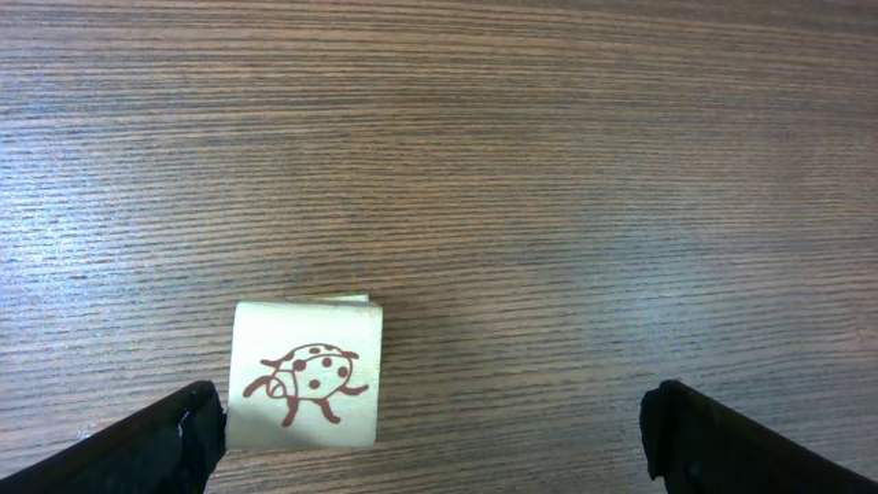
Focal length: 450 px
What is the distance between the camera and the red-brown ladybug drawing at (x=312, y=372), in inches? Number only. 3.6
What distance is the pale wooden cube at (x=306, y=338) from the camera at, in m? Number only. 0.093
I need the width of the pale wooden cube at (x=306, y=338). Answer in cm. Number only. 3.0
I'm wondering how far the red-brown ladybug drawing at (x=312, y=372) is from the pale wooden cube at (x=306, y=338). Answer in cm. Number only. 0.7
